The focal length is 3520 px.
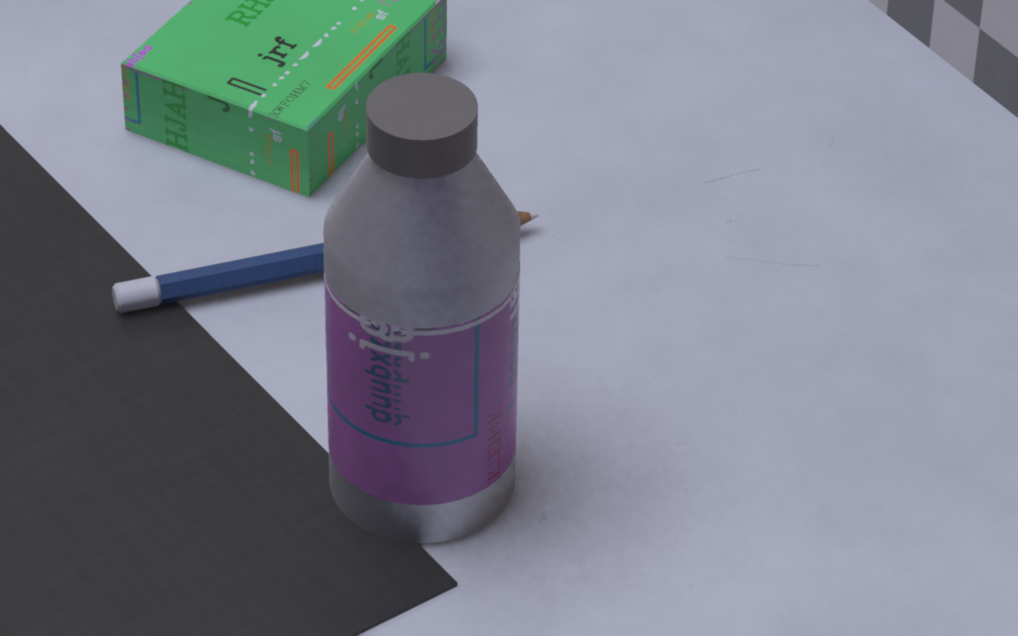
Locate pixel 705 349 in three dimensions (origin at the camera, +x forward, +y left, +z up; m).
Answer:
(1.077, -0.060, -0.010)

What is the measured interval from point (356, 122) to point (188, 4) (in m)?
0.07

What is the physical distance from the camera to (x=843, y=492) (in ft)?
3.38

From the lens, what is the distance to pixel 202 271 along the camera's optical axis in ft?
3.56

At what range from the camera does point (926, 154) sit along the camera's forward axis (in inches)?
45.41

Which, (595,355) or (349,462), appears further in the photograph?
(595,355)

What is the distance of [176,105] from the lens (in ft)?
3.73

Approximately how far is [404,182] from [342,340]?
0.06 meters

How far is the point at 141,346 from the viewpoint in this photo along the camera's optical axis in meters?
1.07

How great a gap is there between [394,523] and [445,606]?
30mm

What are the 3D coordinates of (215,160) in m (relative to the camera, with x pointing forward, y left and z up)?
(1.142, 0.095, 0.051)

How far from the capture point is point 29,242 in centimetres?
110.9

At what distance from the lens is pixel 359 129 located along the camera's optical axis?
1.15 m

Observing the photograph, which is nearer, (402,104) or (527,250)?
(402,104)

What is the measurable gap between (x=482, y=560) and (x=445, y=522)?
0.01 meters

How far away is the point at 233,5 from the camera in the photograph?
3.815 ft

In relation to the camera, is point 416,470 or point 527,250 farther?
point 527,250
